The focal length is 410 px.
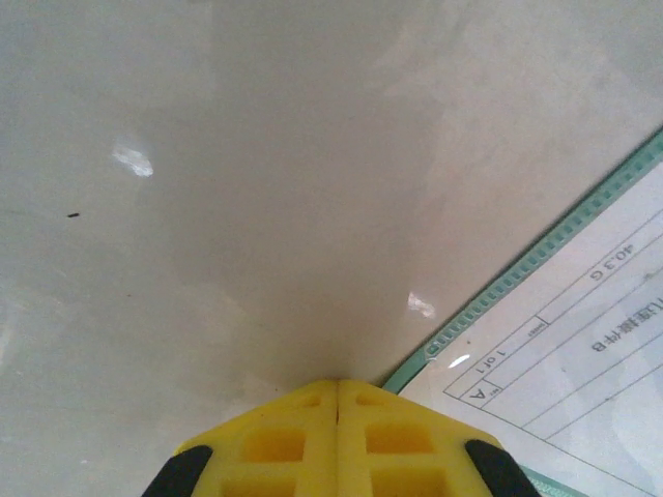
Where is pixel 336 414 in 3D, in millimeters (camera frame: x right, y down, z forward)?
(1, 30, 74)

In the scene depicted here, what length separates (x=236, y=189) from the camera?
0.065 m

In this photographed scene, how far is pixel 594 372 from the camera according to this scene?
3.83 inches

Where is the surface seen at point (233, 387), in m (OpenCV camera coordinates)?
(-0.022, 0.031, 0.090)

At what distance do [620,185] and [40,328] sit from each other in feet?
0.355

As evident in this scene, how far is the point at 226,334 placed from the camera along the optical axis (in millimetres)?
81

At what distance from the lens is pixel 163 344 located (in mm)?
81

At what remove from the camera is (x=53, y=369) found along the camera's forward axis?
0.270 feet

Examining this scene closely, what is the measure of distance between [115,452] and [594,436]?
127mm

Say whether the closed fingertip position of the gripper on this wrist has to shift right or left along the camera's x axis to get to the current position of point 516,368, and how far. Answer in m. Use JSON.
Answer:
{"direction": "right", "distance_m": 0.041}

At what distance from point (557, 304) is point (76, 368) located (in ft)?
0.329

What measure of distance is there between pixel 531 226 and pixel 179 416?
8.6 centimetres

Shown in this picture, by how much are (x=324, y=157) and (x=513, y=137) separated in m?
0.030

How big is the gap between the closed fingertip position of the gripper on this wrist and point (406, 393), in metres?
0.016

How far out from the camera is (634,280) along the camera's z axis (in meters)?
0.082

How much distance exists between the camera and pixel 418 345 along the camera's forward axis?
8.7cm

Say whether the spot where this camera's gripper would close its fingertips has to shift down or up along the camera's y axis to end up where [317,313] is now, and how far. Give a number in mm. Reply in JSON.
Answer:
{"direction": "up", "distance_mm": 22}

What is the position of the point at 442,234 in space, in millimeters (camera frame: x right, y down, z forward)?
(20, -2, 72)

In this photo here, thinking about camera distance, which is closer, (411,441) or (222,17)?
(222,17)

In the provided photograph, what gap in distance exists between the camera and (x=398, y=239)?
0.072 m

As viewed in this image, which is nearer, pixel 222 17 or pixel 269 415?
pixel 222 17

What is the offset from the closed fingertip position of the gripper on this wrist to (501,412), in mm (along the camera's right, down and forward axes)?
(42, 7, 9)

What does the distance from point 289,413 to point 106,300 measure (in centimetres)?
3.9

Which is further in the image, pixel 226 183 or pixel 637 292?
pixel 637 292

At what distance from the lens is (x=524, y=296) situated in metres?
0.082
